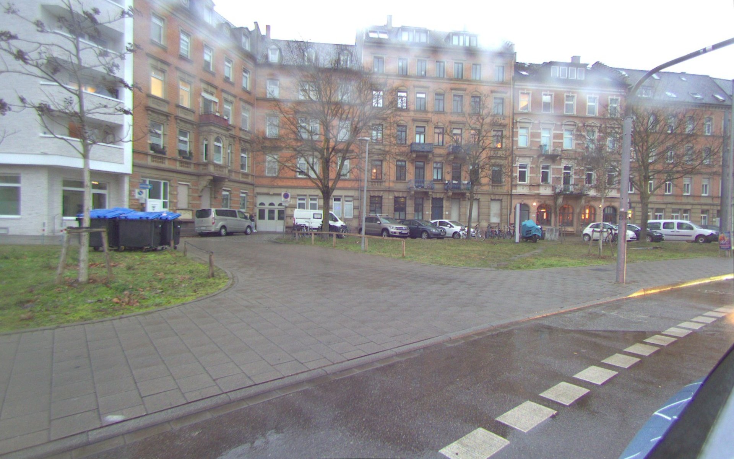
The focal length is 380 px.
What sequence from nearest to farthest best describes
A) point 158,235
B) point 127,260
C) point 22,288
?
point 22,288 → point 127,260 → point 158,235

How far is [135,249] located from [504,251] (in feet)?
51.2

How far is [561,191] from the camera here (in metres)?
39.6

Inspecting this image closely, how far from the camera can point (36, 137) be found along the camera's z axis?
820 inches

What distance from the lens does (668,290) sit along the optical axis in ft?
31.8

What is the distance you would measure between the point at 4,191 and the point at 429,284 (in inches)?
1041

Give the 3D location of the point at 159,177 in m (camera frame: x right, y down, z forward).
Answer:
(-14.28, -3.24, 26.72)

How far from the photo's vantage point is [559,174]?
40477 millimetres

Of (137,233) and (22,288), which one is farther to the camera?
(137,233)

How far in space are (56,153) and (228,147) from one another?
12368 mm

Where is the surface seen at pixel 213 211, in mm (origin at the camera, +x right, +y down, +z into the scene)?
(-10411, -943, 26600)

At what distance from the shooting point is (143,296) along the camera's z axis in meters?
6.49

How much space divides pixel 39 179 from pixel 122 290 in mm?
20358

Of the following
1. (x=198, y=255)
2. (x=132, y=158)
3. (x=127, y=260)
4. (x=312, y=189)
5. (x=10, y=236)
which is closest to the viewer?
(x=127, y=260)

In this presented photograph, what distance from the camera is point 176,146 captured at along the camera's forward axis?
28068 millimetres

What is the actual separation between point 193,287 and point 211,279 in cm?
84

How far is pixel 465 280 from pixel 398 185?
97.6 ft

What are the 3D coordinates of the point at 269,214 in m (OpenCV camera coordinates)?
(-9.15, -0.98, 37.38)

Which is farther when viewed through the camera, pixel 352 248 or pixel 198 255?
pixel 352 248

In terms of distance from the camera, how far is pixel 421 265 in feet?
37.7

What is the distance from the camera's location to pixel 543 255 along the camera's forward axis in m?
16.3

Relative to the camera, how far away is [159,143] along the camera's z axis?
27.0 m
